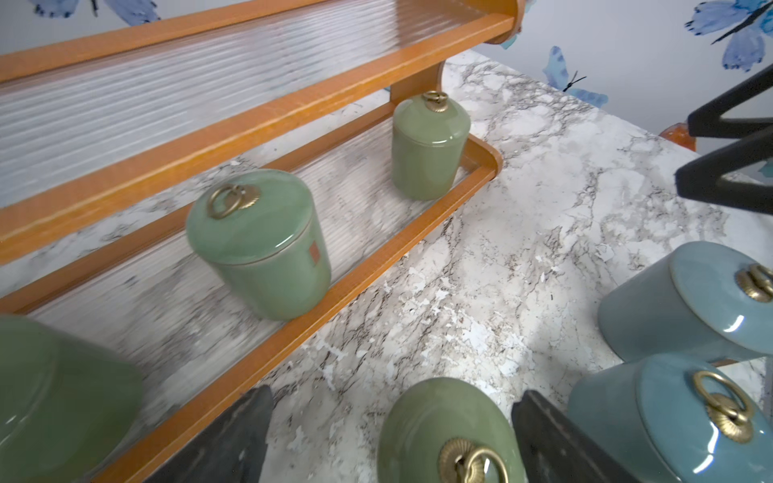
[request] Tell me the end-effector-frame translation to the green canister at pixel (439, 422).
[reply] Right: 2.5 cm, down: 4.9 cm, forward: 2.3 cm.
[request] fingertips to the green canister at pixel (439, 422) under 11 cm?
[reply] Yes.
